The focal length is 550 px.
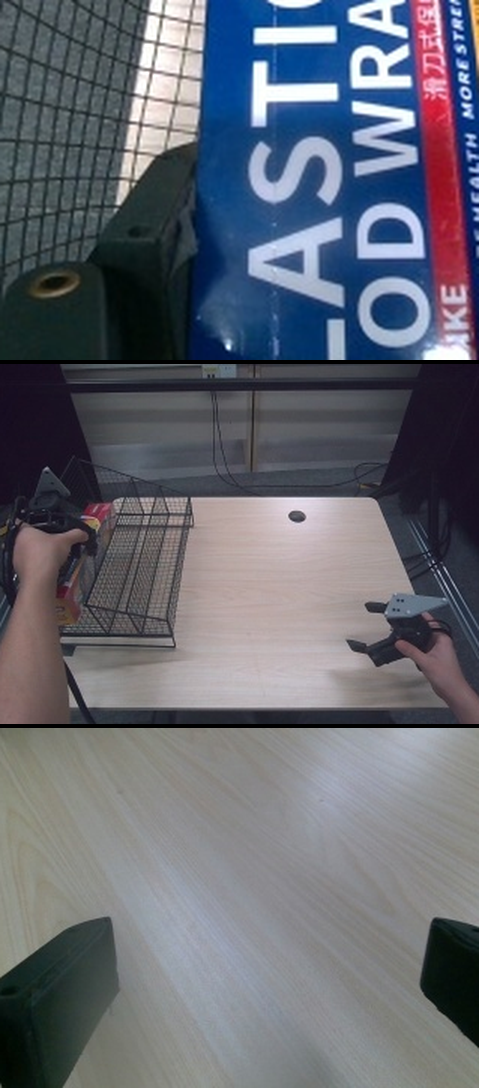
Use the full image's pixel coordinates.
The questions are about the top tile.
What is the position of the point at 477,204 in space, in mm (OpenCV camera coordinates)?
(36, 4, 81)

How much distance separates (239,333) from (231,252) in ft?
0.038

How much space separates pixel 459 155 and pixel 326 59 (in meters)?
0.027

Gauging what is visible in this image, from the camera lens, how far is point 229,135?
8.9 cm

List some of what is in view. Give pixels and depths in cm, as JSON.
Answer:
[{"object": "plastic wrap box", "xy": [353, 158], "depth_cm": 8.5}]

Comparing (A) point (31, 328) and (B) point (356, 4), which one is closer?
(A) point (31, 328)

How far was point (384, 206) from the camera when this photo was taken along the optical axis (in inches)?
3.25

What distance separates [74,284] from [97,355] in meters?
0.014

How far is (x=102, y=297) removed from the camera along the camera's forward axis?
2.72 inches

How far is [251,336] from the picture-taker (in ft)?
0.265

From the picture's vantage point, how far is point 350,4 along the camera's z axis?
0.299 feet

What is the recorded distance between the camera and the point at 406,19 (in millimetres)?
89

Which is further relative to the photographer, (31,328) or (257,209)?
(257,209)

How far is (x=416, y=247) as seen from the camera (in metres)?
0.080

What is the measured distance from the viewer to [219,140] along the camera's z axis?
89 mm

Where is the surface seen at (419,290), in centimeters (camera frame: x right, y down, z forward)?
(2.6, 1.6, 7.9)
